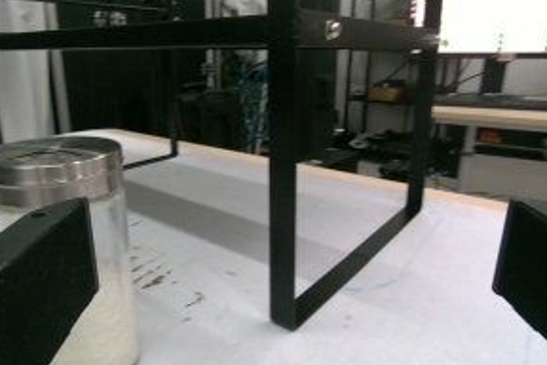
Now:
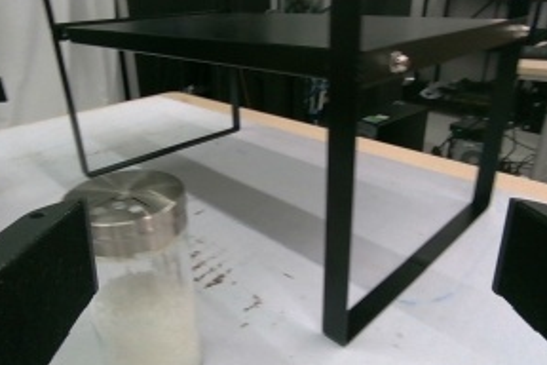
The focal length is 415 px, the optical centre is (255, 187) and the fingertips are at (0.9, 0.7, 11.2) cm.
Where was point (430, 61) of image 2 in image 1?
[359, 42]
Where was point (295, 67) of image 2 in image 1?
[233, 38]
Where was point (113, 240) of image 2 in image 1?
[38, 185]
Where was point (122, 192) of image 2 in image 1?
[52, 147]
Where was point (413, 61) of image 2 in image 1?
[345, 32]
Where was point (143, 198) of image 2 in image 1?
[75, 151]
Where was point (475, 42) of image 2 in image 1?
[398, 37]
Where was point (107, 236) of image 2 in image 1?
[31, 181]
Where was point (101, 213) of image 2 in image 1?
[26, 160]
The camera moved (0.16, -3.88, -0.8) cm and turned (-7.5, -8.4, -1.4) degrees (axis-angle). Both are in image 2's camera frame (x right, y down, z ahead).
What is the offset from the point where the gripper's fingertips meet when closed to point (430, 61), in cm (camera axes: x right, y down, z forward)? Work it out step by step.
In image 1: (359, 42)
Lens distortion: small
Corrected for the turn = (359, 42) rotated by (7.5, 8.4, 1.4) degrees = (440, -28)
Disparity in y = -28 - 61 = -89 px
Pixels from centre = -28 - 187 = -215 px
Depth = (focal length * move down - pixels from centre * move ahead) / disparity = (415 * (-3.88) - (-215) * (-0.8)) / (-89) = (-1610.2 - 172) / (-89) = -1782.2 / (-89) = 20.0 cm
Right of the camera = (x - centre x) * depth / focal length = (430 - 255) * 20.0 / 415 = 8.4 cm
Down from the camera = (y - centre y) * depth / focal length = (61 - 187) * 20.0 / 415 = -6.1 cm
Offset = (right, down, depth) - fingertips = (8.4, -6.1, 20.0) - (0.9, 0.7, 11.2) = (7.5, -6.8, 8.8) cm
Between the fingers? no
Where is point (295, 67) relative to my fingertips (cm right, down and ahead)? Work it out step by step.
In image 1: (233, 38)
Lens distortion: small
Corrected for the turn = (233, 38) rotated by (7.5, 8.4, 1.4) degrees = (299, -27)
Disparity in y = -27 - 67 = -94 px
Pixels from centre = -27 - 187 = -214 px
Depth = (focal length * move down - pixels from centre * move ahead) / disparity = (415 * (-3.88) - (-214) * (-0.8)) / (-94) = (-1610.2 - 171.2) / (-94) = -1781.4 / (-94) = 19.0 cm
Right of the camera = (x - centre x) * depth / focal length = (295 - 255) * 19.0 / 415 = 1.8 cm
Down from the camera = (y - centre y) * depth / focal length = (67 - 187) * 19.0 / 415 = -5.5 cm
Offset = (right, down, depth) - fingertips = (1.8, -5.5, 19.0) - (0.9, 0.7, 11.2) = (0.9, -6.2, 7.8) cm
Between the fingers? no
